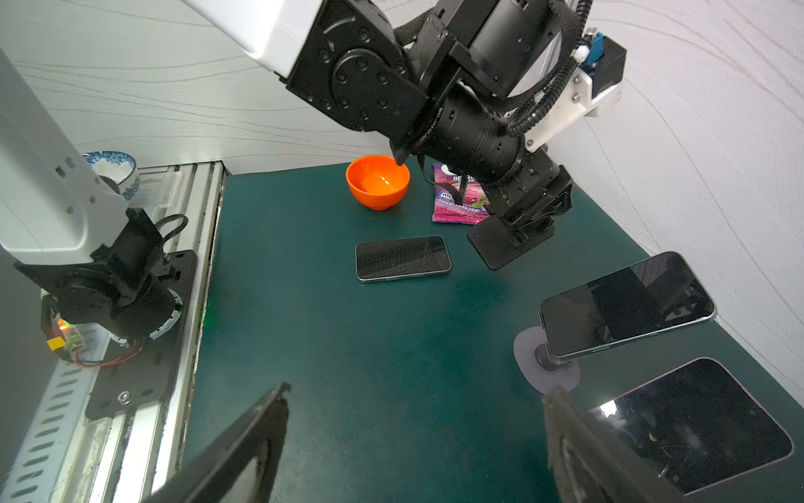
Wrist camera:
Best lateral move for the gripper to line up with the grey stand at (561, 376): right.
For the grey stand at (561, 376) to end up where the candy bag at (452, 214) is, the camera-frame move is 12 cm to the left, 21 cm up and 15 cm forward.
